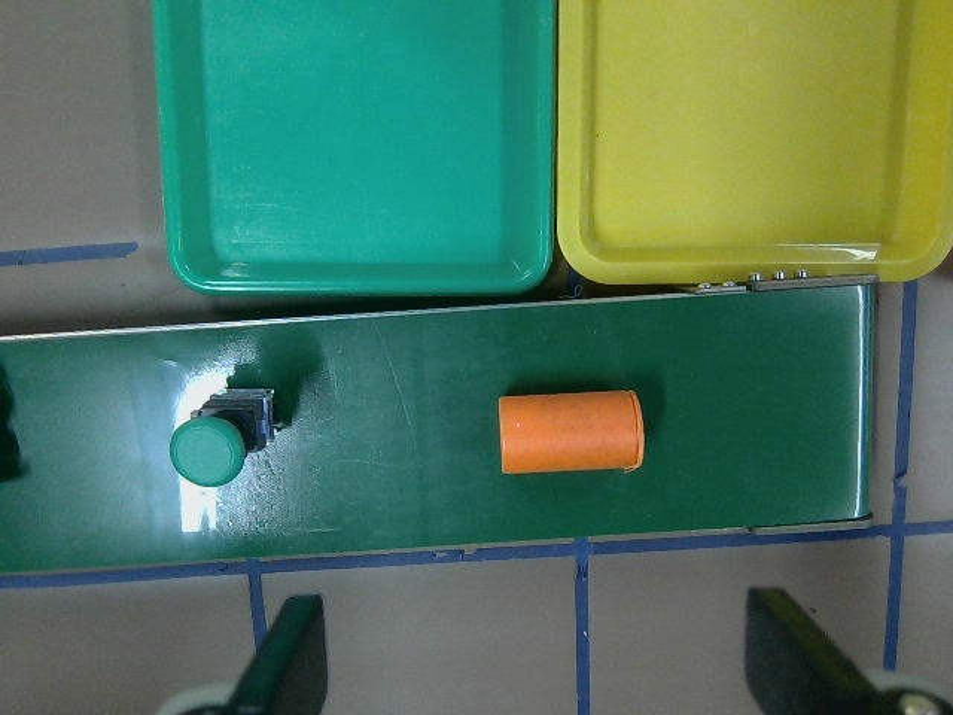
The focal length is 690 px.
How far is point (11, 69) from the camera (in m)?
0.46
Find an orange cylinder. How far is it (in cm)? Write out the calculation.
Position in the image: (581, 431)
Opposite edges: (501, 434), (644, 429)
Span in the image = √((644 − 501)² + (434 − 429)²) = 143 px
Real span ≈ 8.2 cm
Depth = focal length × real span / span in the image = 690 × 8.2 / 143 = 39.6 cm
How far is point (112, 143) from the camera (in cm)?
46.4
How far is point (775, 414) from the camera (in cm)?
42.6
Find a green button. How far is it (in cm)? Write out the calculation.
Position in the image: (206, 447)
Opposite edges: (170, 452), (244, 452)
Span in the image = 244 − 170 = 74 px
Real span ≈ 3.8 cm
Depth = focal length × real span / span in the image = 690 × 3.8 / 74 = 35.4 cm
